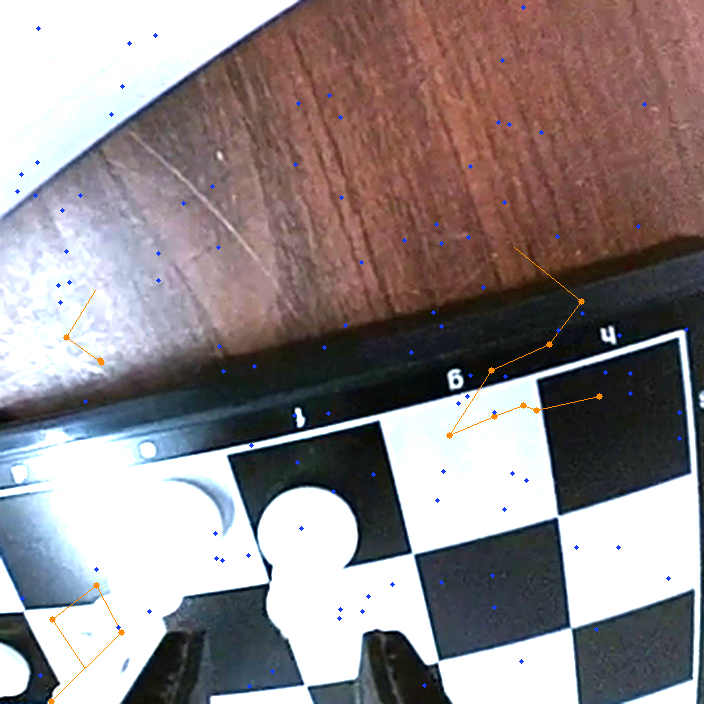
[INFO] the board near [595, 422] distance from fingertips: 8 centimeters.
